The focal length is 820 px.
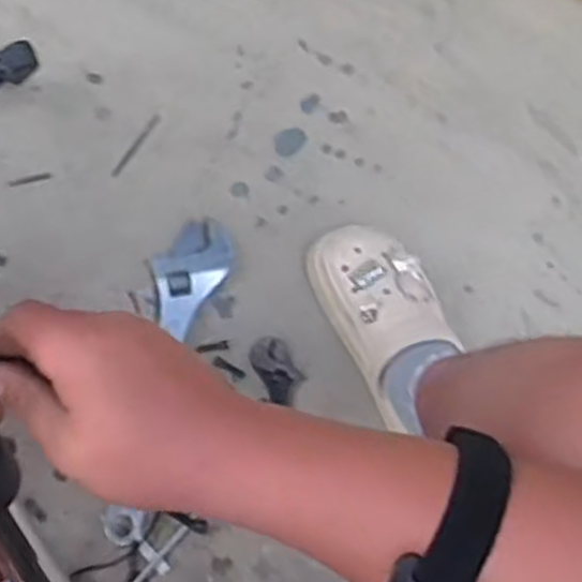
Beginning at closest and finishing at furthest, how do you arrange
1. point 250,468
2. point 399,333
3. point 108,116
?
point 250,468, point 399,333, point 108,116

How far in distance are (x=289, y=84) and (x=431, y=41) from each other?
0.192 m

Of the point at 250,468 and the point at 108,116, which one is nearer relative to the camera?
the point at 250,468

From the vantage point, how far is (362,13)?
104.0 centimetres

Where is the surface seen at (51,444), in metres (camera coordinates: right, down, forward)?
(-0.107, 0.068, 0.366)

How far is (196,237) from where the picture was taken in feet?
3.091

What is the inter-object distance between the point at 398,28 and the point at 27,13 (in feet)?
1.556

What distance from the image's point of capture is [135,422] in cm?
35.8

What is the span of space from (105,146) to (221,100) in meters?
0.154

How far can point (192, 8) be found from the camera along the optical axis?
101.8 centimetres

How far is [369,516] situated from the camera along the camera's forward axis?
0.356 metres

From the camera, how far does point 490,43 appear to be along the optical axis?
105.1 cm

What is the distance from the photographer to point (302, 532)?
14.06 inches

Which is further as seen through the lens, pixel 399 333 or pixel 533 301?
pixel 533 301

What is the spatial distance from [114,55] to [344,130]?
11.87 inches

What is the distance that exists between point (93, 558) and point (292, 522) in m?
0.581

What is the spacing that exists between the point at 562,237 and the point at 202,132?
1.429ft

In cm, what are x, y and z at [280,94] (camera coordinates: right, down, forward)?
(-1.4, -24.3, 100.4)

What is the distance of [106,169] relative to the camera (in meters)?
0.958

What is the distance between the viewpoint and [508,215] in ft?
3.313

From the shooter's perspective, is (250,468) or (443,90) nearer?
(250,468)

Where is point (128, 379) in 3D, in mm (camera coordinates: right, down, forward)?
(-72, 38, 359)

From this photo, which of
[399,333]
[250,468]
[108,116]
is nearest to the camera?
[250,468]
